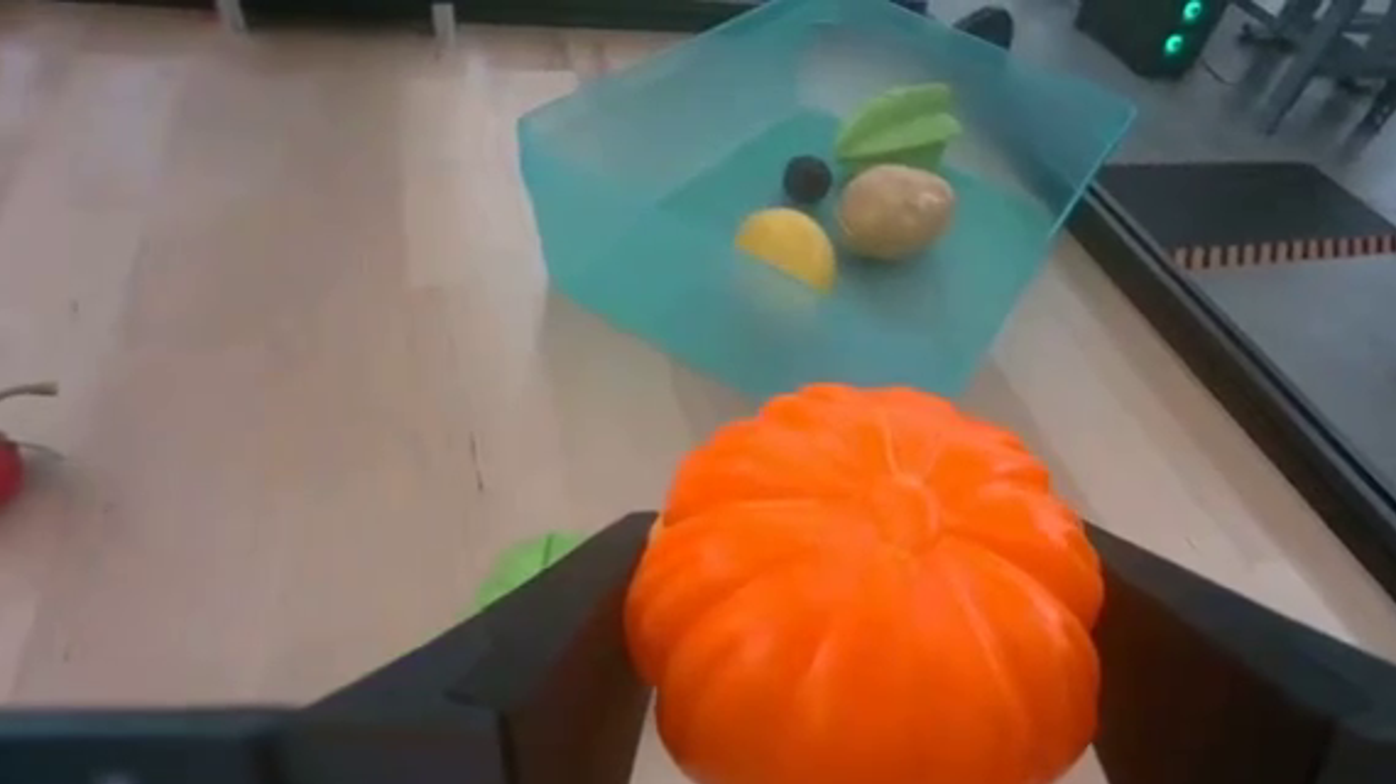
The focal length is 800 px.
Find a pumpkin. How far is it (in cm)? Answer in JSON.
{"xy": [863, 611], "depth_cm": 7.6}
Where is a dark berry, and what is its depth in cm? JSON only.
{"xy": [806, 180], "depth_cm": 38.9}
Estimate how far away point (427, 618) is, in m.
0.230
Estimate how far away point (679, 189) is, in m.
0.388
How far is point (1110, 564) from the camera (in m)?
0.088
